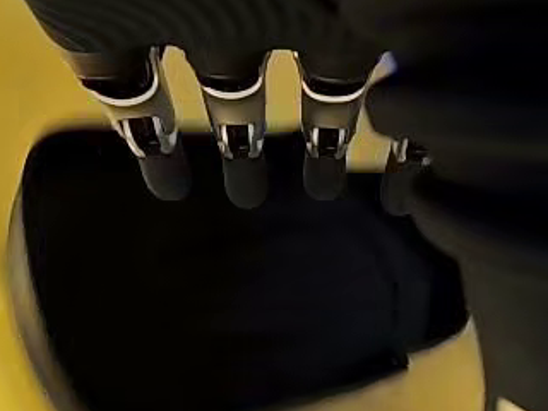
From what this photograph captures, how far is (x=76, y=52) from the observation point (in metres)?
0.102

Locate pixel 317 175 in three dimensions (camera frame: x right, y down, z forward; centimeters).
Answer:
(1.5, -1.0, 19.3)

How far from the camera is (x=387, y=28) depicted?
0.062m

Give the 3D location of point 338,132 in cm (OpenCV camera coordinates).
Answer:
(2.0, -2.1, 17.2)

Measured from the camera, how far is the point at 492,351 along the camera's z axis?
65 mm

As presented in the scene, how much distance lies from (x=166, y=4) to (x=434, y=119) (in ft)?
0.150

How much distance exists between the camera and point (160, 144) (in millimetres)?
165

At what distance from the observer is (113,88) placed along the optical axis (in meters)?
0.137

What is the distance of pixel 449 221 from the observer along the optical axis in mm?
62

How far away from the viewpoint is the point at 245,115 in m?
0.166

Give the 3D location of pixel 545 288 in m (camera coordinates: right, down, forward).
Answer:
(0.028, 0.009, 0.056)

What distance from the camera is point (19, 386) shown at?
0.199 meters

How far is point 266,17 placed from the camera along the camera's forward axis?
8.6 centimetres

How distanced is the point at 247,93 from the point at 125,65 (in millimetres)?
38
